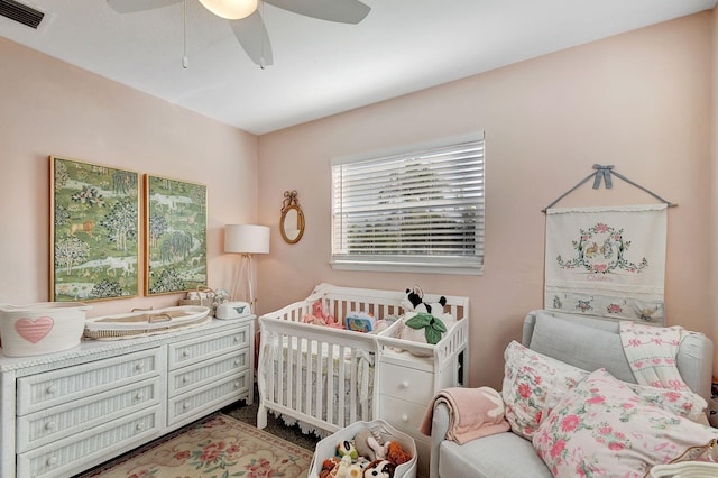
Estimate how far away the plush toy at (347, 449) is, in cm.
174.3
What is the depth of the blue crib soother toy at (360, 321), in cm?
244.3
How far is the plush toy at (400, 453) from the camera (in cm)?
165.8
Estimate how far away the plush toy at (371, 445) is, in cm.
173.6
